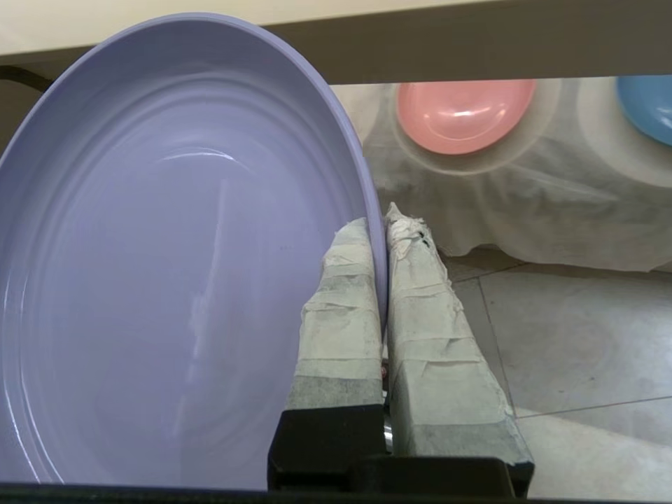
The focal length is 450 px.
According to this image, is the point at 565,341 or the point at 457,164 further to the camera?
the point at 565,341

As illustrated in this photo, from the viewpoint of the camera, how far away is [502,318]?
106.3cm

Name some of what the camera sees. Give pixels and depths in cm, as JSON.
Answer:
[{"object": "round matte lilac plastic plate", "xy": [158, 266], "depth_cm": 18.2}]

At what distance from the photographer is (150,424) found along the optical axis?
0.559 feet

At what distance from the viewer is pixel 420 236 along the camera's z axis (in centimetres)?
12.1

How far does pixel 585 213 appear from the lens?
0.626 metres

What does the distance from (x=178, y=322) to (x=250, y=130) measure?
7.9 centimetres

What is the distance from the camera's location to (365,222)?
0.126 meters

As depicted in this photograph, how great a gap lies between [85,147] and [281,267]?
0.111m

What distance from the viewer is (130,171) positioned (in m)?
0.194

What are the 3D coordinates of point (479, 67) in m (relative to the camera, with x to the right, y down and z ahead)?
(0.093, -0.119, 0.289)

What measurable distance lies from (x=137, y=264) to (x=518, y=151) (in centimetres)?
57.7

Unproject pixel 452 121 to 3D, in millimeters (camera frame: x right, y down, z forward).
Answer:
(174, -195, 671)

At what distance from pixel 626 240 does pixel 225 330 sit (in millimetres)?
705

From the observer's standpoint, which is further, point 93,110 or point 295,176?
point 93,110

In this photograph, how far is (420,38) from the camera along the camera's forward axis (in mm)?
271

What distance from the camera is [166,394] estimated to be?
171 millimetres

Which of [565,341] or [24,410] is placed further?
[565,341]
